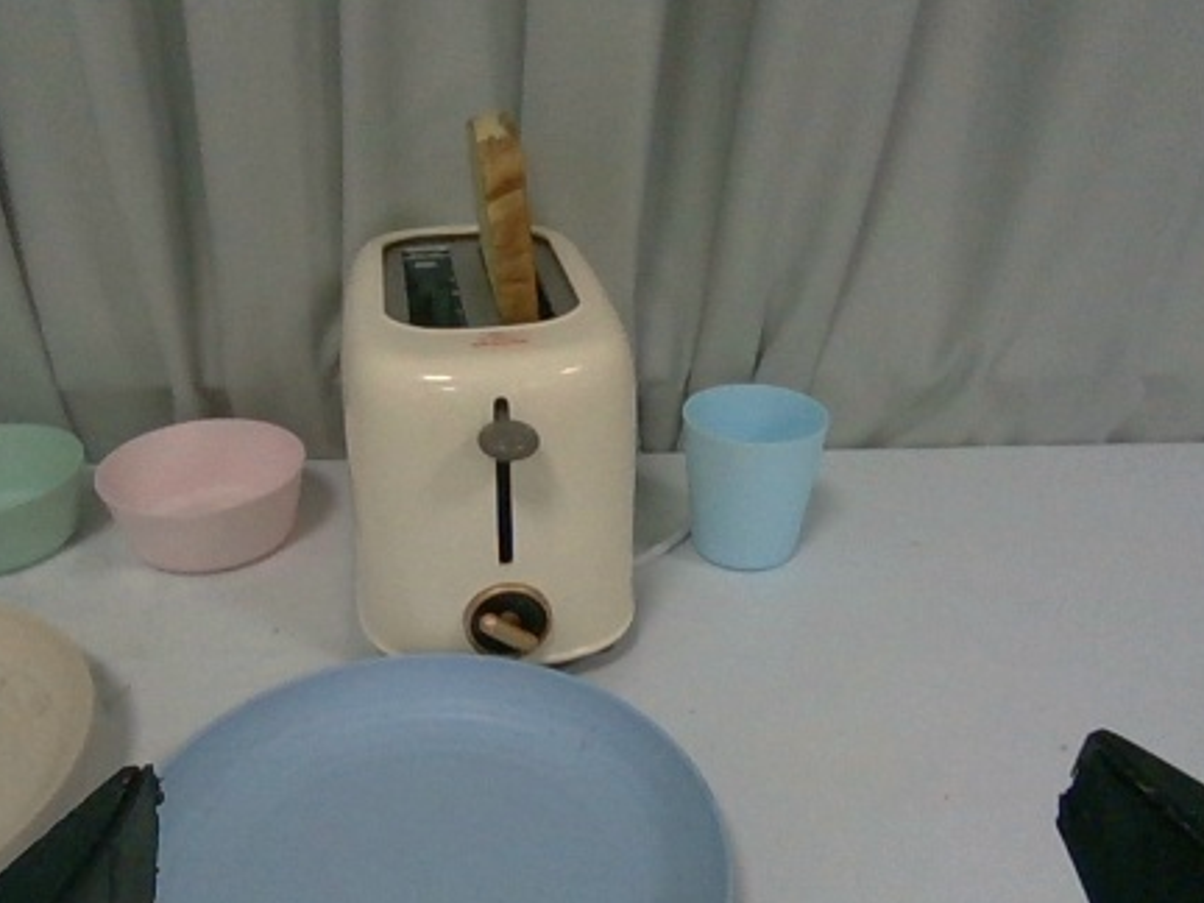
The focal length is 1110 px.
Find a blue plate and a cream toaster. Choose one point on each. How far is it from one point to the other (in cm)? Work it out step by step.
Blue plate: pixel (441, 893), depth ≈ 41.0 cm
Cream toaster: pixel (491, 433), depth ≈ 44.6 cm
Offset across the image ≈ 17.4 cm
Depth offset = 44.6 - 41.0 = 3.6 cm
Distance = sqrt(offset across the image^2 + depth offset^2) = sqrt(17.4^2 + 3.6^2) = 17.8 cm
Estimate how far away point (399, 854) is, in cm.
42.8
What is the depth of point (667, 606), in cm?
57.7
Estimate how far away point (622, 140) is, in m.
0.583
